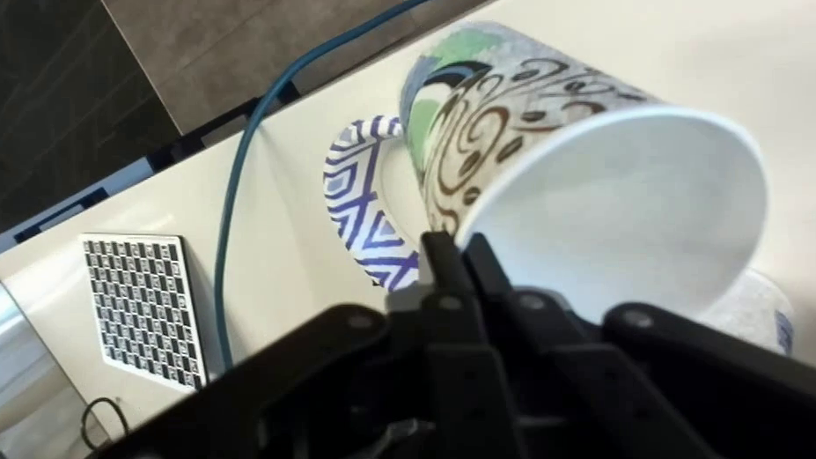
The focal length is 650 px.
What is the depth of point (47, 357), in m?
1.642
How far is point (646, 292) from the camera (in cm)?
19.9
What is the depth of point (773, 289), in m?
0.321
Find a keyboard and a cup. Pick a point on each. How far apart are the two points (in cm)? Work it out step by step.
Keyboard: pixel (144, 304), depth ~ 88.3 cm
Cup: pixel (636, 207), depth ~ 19.3 cm
Gap in the image plane ~ 38.7 cm
Depth gap = 88.3 - 19.3 = 69.0 cm
Total distance = sqrt(gap in the image plane**2 + depth gap**2) = sqrt(38.7**2 + 69.0**2) = 79.1 cm
